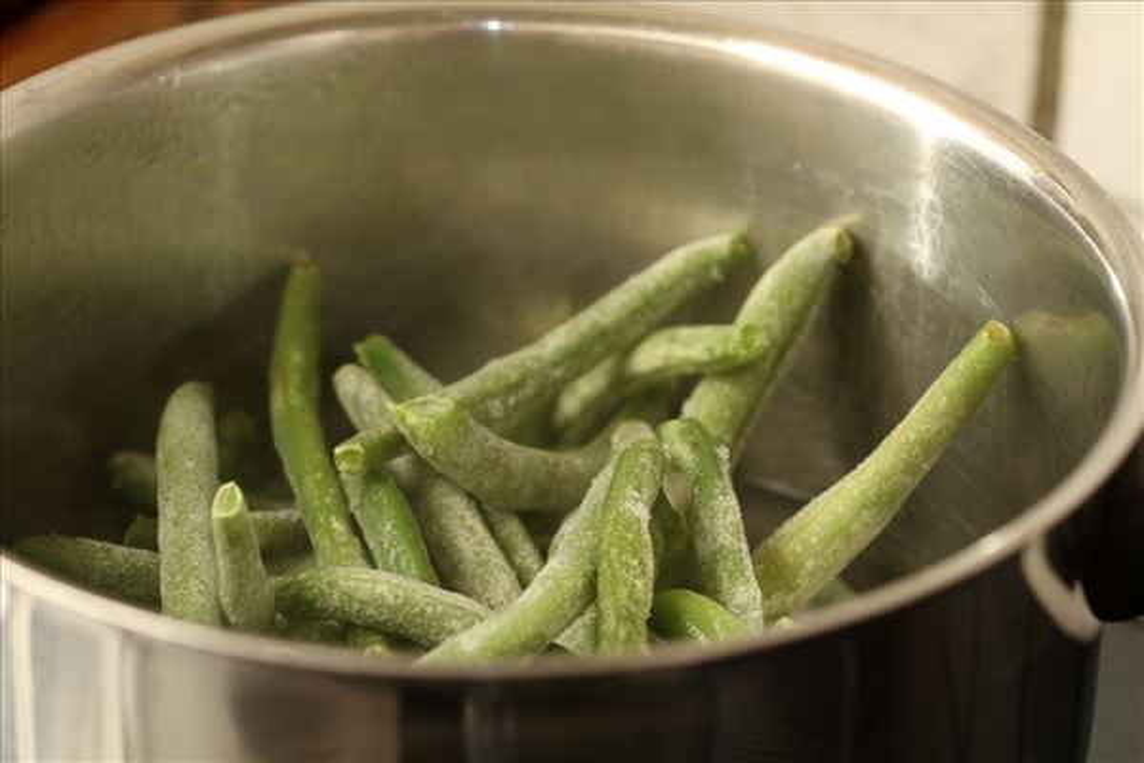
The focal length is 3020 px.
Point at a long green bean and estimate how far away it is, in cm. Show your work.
Position in the image: (572, 342)
Edge pixels: (340, 468), (748, 247)
Apparent size = √((748 − 340)² + (468 − 247)²) = 464 px
Physical size ≈ 7.2 cm
Distance = focal length × physical size ÷ apparent size = 3020 × 7.2 ÷ 464 = 46.9 cm
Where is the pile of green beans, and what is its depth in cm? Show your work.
Position in the image: (511, 502)
Edge pixels: (23, 556), (984, 395)
Apparent size = √((984 − 23)² + (556 − 395)²) = 974 px
Physical size ≈ 14.1 cm
Distance = focal length × physical size ÷ apparent size = 3020 × 14.1 ÷ 974 = 43.7 cm
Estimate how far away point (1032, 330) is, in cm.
44.4
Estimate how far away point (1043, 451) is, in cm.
44.4
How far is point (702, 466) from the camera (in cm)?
42.9
